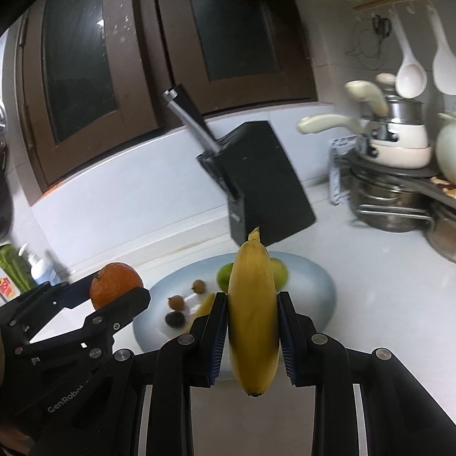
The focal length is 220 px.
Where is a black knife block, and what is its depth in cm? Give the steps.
Position in the image: (268, 198)
Opposite edges: (227, 197), (292, 167)
Size in pixels = sqrt((292 - 227)**2 + (197 - 167)**2) = 72 px
True size ~ 12.8 cm
Depth = focal length * true size / size in pixels = 220 * 12.8 / 72 = 39.1 cm
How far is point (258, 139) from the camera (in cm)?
31.3
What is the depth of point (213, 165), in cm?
31.1
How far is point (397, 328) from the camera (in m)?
0.224
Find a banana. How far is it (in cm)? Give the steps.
Position in the image: (251, 296)
Opposite edges: (228, 313), (277, 311)
Size in pixels = sqrt((277 - 228)**2 + (313 - 311)**2) = 49 px
True size ~ 2.4 cm
Depth = focal length * true size / size in pixels = 220 * 2.4 / 49 = 10.8 cm
